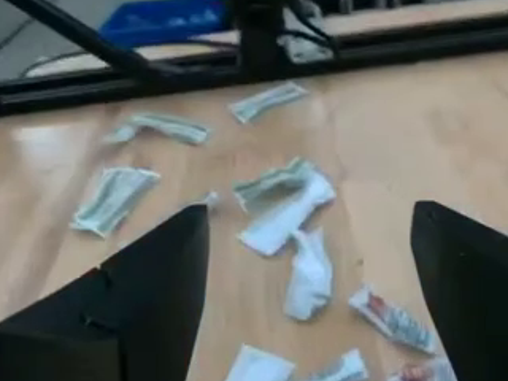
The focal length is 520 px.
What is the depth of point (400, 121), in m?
0.508
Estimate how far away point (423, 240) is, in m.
0.100
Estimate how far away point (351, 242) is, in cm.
37.7
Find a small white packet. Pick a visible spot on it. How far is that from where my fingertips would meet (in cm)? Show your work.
Where the fingertips would meet: at (309, 223), depth ≈ 10.9 cm
Small white packet: at (400, 327), depth ≈ 30.7 cm
Ahead = object depth − fingertip depth = 30.7 − 10.9 = 19.8 cm
Right of the fingertips ≈ 7.5 cm
Down from the fingertips ≈ 9.7 cm
Distance = √(ahead² + right² + down²) = √(19.8² + 7.5² + 9.7²) = 23.3 cm
